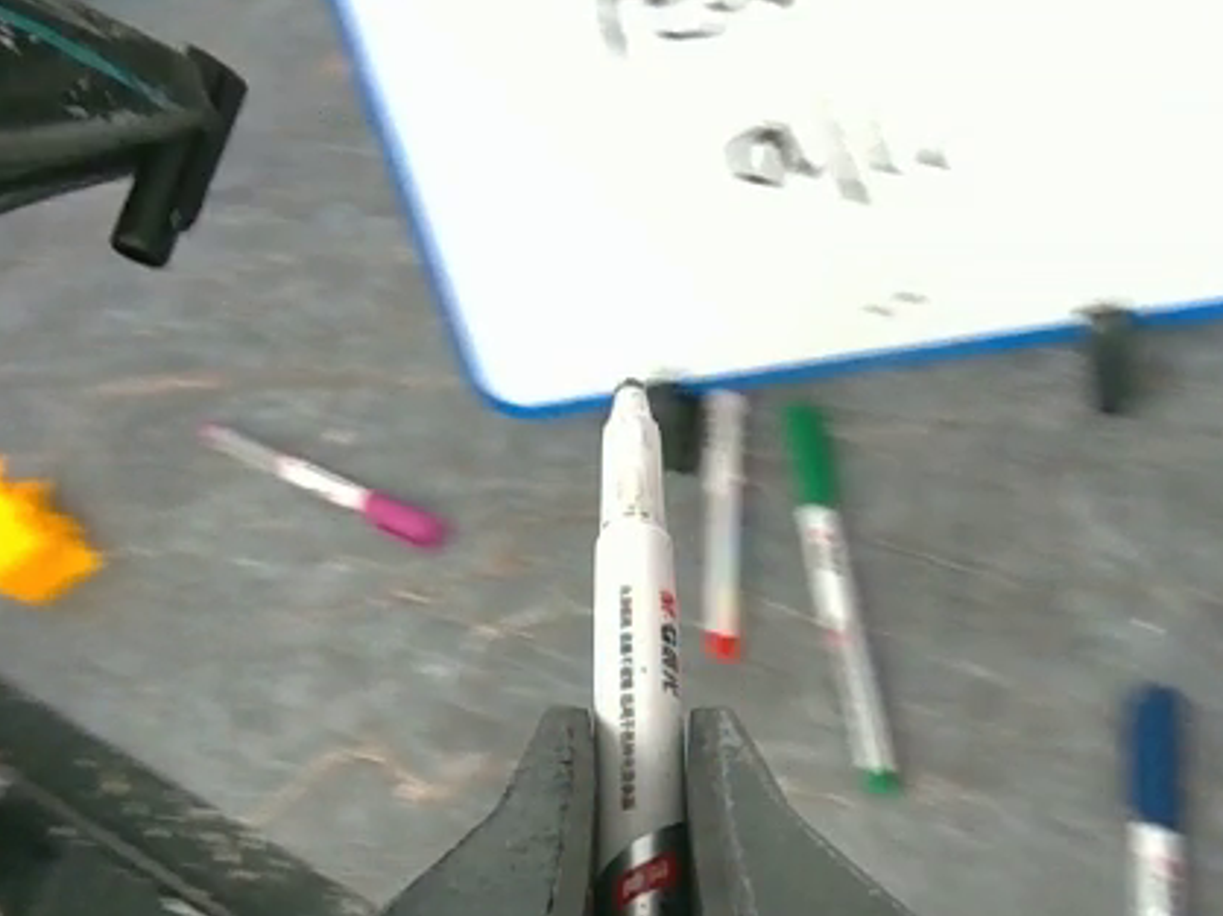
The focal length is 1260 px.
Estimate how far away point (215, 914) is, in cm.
49.9
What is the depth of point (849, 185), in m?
0.396
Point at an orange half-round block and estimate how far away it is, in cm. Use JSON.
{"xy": [27, 554], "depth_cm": 55.3}
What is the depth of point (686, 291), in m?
0.431
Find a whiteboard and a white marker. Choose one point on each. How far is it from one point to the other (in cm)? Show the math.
Whiteboard: at (811, 127), depth ≈ 39.0 cm
White marker: at (727, 408), depth ≈ 45.9 cm
Gap in the image plane ≈ 8.1 cm
Depth gap = 45.9 - 39.0 = 6.9 cm
Total distance = sqrt(gap in the image plane^2 + depth gap^2) = sqrt(8.1^2 + 6.9^2) = 10.6 cm
